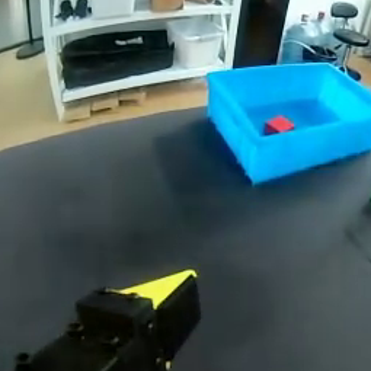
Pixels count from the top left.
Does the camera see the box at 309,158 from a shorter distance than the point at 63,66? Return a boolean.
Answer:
true
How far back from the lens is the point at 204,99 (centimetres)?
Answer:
185.2 cm
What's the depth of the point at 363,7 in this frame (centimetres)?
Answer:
207.0 cm
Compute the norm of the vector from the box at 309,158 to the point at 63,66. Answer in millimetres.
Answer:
1707 mm
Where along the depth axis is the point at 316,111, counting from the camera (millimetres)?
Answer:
462 mm
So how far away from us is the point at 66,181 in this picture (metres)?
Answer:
0.380 m
